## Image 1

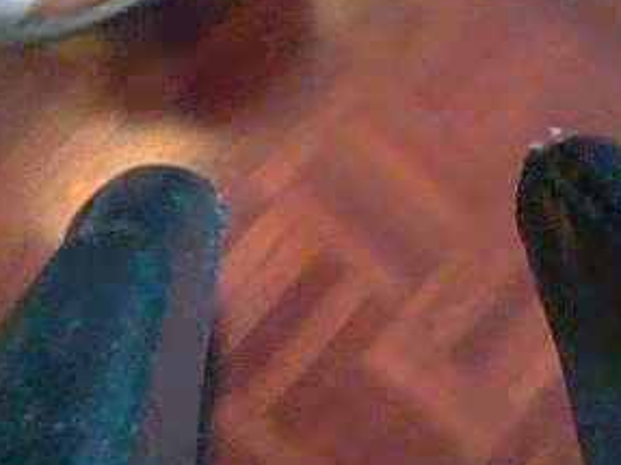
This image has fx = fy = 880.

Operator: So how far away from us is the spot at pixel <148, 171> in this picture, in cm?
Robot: 9.4 centimeters
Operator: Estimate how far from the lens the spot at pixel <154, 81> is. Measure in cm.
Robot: 66.0 centimeters
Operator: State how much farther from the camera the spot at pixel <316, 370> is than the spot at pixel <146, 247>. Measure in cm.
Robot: 59.2 centimeters
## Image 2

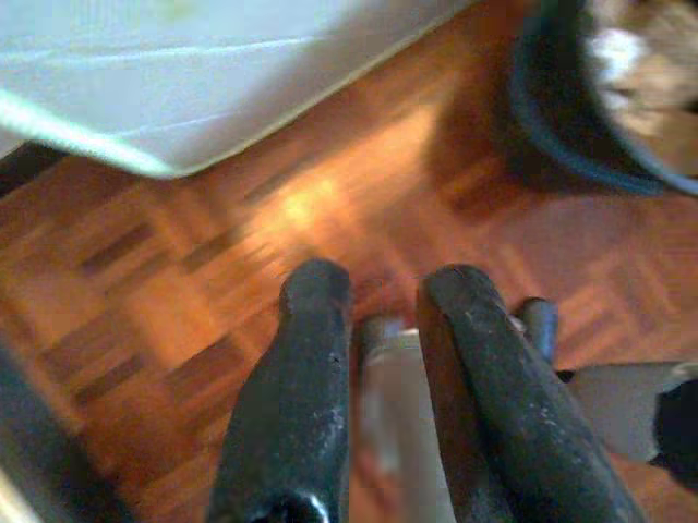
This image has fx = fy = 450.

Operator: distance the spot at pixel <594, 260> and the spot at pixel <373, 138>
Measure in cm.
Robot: 38.0 centimeters
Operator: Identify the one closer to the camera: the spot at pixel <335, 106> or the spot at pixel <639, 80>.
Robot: the spot at pixel <639, 80>
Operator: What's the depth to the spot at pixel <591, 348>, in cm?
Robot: 66.7 centimeters
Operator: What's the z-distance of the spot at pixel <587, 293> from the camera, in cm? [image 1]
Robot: 8.6 centimeters
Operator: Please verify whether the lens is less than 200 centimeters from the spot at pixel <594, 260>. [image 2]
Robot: yep
